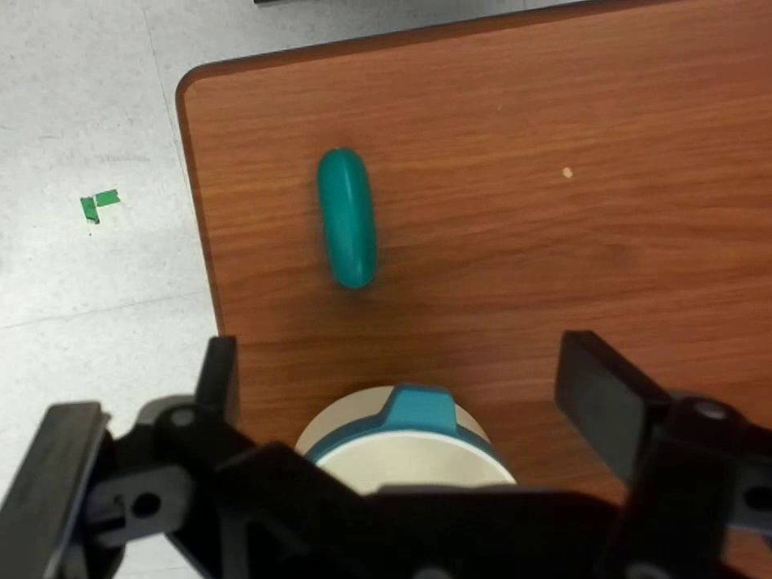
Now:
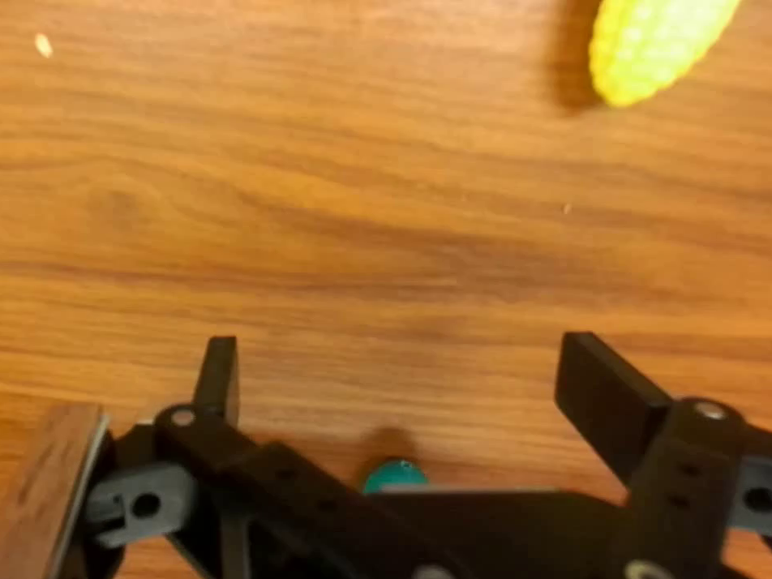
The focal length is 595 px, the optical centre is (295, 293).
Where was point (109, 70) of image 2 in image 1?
[606, 175]
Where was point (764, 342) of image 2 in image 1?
out of view
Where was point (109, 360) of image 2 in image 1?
hidden
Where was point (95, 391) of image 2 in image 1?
hidden
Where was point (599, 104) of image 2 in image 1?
out of view
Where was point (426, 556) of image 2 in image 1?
on the gripper
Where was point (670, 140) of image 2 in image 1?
out of view
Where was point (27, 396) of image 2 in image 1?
hidden
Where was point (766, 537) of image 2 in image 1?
on the gripper
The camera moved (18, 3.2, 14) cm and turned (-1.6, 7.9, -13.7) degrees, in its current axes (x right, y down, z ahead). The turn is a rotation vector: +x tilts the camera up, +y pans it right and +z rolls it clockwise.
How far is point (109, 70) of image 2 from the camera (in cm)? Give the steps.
Match in image 1: (606, 175)
Lens distortion: small
With the camera's turn undone = (606, 175) rotated by (1.6, -7.9, 13.7) degrees = (529, 229)
Shift in x = 529 - 109 = 420 px
Pixels from centre = 529 - 295 = 234 px
Depth = (focal length * move right - pixels from centre * move ahead) / shift = (595 * 18 - 234 * 14) / 420 = (10710 - 3276) / 420 = 7434 / 420 = 17.7 cm
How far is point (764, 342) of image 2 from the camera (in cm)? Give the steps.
Match in image 1: out of view, so can't triangulate
Estimated depth ≈ 20.8 cm
